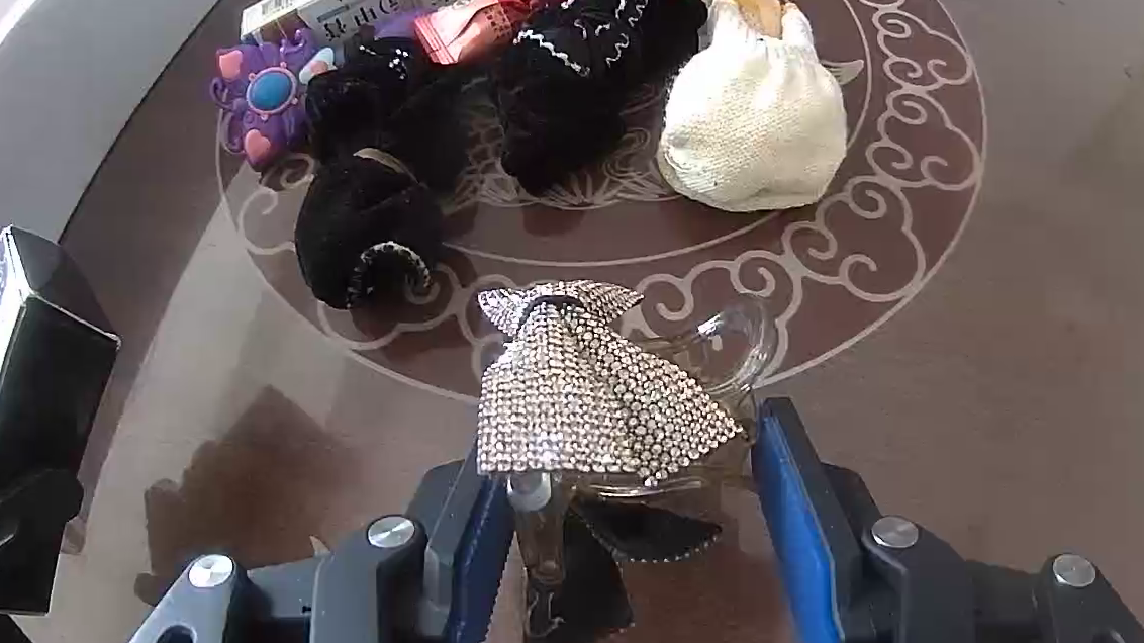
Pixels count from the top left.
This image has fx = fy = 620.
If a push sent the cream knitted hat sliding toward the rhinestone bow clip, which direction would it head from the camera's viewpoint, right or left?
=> Left.
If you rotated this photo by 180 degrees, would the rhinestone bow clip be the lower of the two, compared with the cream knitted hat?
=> No.
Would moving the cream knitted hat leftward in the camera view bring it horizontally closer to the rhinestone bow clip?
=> Yes.
